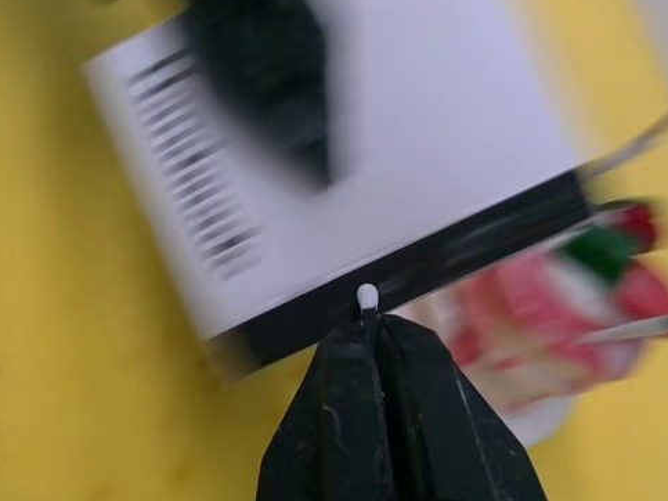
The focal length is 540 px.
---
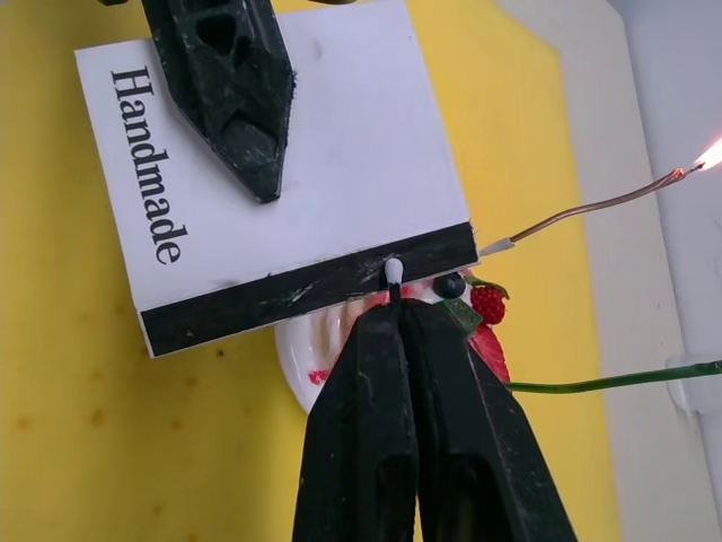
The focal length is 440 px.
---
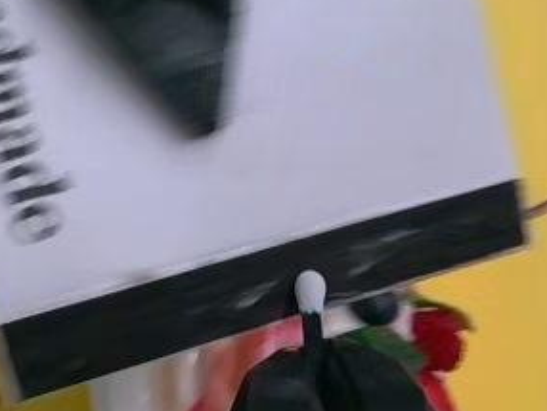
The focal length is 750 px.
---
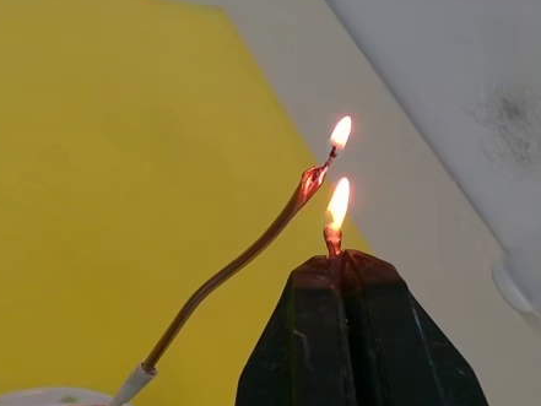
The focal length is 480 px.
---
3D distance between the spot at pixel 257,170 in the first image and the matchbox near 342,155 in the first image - 2cm
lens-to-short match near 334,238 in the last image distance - 11cm
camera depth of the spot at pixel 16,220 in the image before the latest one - 12cm
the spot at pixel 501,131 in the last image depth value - 58cm
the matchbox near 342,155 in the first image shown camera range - 12cm
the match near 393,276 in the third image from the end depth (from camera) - 11cm
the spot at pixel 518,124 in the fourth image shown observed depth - 57cm
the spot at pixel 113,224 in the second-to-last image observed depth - 12cm
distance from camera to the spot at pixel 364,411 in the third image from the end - 6cm
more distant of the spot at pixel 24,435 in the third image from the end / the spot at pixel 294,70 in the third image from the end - The spot at pixel 24,435 in the third image from the end
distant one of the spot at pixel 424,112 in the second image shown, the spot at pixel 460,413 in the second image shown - The spot at pixel 424,112 in the second image shown
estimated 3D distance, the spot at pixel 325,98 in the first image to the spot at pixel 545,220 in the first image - 5cm
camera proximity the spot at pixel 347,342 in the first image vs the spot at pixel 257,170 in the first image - The spot at pixel 347,342 in the first image
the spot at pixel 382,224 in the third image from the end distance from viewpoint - 11cm
